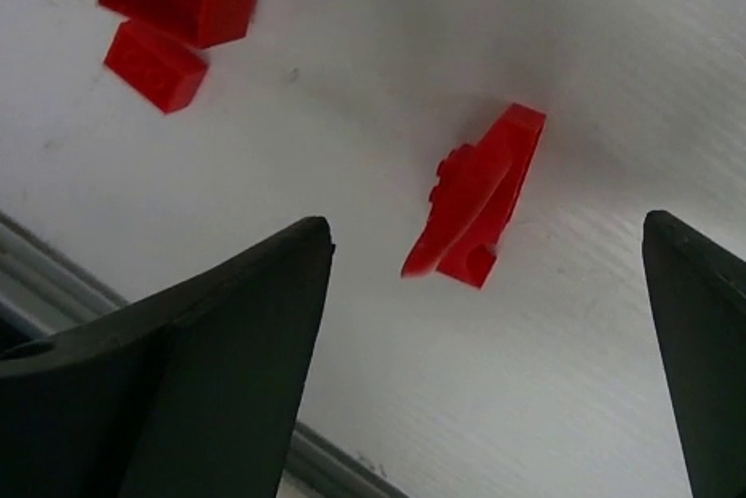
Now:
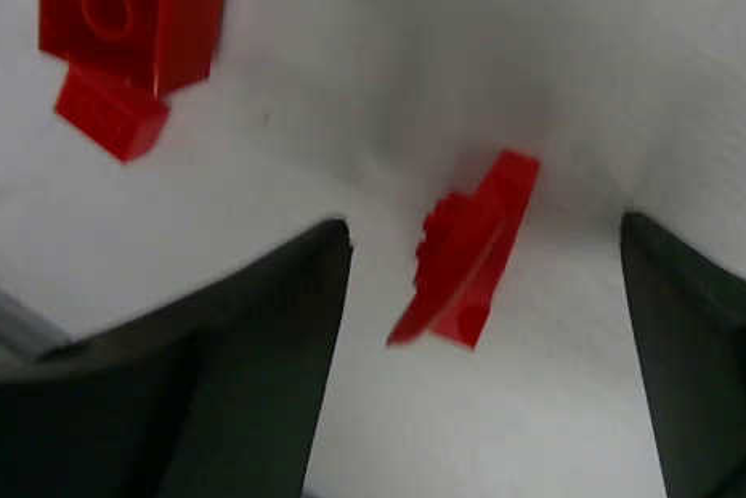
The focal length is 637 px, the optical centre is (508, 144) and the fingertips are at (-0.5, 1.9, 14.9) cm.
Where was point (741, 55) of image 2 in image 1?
[729, 17]
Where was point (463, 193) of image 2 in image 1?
[473, 144]
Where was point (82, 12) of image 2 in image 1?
out of view
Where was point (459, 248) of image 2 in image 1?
[467, 193]
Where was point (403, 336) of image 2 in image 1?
[414, 270]
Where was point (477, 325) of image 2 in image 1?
[484, 267]
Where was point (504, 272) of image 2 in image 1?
[510, 217]
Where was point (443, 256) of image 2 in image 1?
[450, 200]
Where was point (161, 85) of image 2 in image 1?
[204, 38]
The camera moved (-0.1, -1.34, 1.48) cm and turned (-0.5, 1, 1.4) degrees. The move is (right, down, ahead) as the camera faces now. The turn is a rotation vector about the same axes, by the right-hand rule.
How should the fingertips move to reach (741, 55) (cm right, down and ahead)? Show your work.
In image 1: (729, 17)
Lens distortion: small
With the camera's turn undone = (729, 17) rotated by (0.5, -1, -1.4) degrees = (714, 7)
Shift in y = 7 - 55 = -48 px
Pixels from centre = 7 - 144 = -137 px
Depth = (focal length * move down - pixels from centre * move ahead) / shift = (637 * (-1.34) - (-137) * 1.48) / (-48) = (-853.58 - (-202.76)) / (-48) = -650.82 / (-48) = 13.6 cm
Right of the camera = (x - centre x) * depth / focal length = (741 - 508) * 13.6 / 637 = 5.0 cm
Down from the camera = (y - centre y) * depth / focal length = (55 - 144) * 13.6 / 637 = -1.9 cm
From the fingertips = (right, down, depth) - fingertips = (5.0, -1.9, 13.6) - (-0.5, 1.9, 14.9) = (5.5, -3.8, -1.3) cm
If I closed now, would that point be between the fingertips? no
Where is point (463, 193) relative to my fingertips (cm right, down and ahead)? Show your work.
In image 1: (473, 144)
Lens distortion: small
With the camera's turn undone = (473, 144) rotated by (0.5, -1, -1.4) degrees = (462, 139)
Shift in y = 139 - 193 = -54 px
Pixels from centre = 139 - 144 = -5 px
Depth = (focal length * move down - pixels from centre * move ahead) / shift = (637 * (-1.34) - (-5) * 1.48) / (-54) = (-853.58 - (-7.4)) / (-54) = -846.18 / (-54) = 15.7 cm
Right of the camera = (x - centre x) * depth / focal length = (463 - 508) * 15.7 / 637 = -1.1 cm
Down from the camera = (y - centre y) * depth / focal length = (193 - 144) * 15.7 / 637 = 1.2 cm
From the fingertips = (right, down, depth) - fingertips = (-1.1, 1.2, 15.7) - (-0.5, 1.9, 14.9) = (-0.6, -0.7, 0.8) cm
If I closed now, would that point be between the fingertips? maybe
